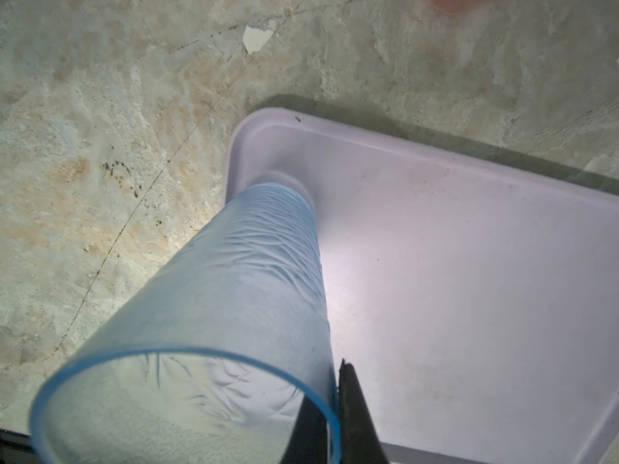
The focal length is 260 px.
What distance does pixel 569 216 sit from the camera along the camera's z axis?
18.1 cm

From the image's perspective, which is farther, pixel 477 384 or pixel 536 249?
pixel 477 384

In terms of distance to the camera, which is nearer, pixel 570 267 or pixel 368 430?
pixel 368 430

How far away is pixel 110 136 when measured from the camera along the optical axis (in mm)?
203

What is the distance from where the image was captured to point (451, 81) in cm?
16.9

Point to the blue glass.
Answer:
(256, 280)

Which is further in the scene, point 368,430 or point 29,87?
point 29,87

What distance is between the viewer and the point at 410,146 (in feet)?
0.582

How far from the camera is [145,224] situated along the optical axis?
220mm

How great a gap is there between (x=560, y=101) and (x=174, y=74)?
26.6cm

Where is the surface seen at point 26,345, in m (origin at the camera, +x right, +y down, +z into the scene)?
(-0.258, 0.097, 0.265)

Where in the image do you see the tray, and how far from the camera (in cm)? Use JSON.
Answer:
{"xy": [512, 280], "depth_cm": 19.9}

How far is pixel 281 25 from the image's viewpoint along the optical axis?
0.563 feet

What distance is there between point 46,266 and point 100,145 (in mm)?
114

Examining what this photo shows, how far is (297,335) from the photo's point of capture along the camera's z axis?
0.073 meters

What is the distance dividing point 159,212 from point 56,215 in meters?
0.084

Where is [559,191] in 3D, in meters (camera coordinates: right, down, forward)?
(0.184, -0.028, 0.177)

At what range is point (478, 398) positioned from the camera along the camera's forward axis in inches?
9.17

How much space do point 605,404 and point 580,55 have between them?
29.0cm
